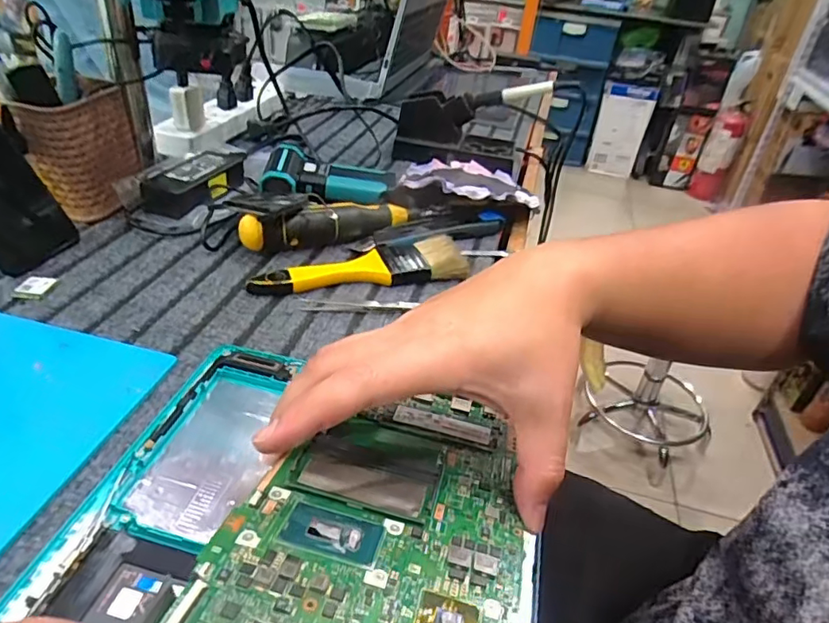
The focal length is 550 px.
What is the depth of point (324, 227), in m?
0.498
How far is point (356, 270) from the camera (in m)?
0.473
